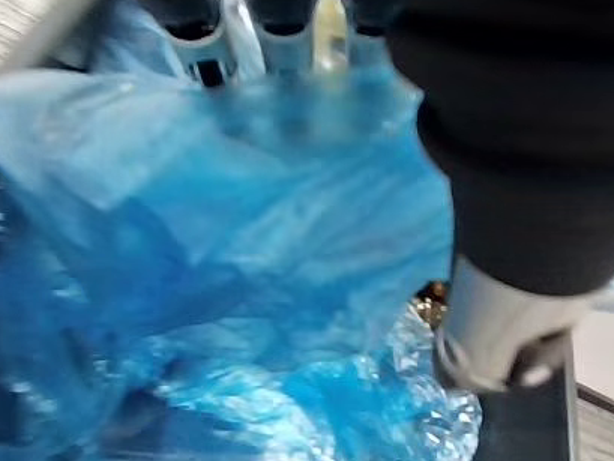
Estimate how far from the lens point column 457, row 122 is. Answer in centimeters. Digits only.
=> 6
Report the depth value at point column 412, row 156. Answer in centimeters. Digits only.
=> 11
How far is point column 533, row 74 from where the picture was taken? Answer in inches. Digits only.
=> 2
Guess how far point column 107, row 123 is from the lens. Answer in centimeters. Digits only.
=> 11
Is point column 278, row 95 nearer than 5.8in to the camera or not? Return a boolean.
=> true
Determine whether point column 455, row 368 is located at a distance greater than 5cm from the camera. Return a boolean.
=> true
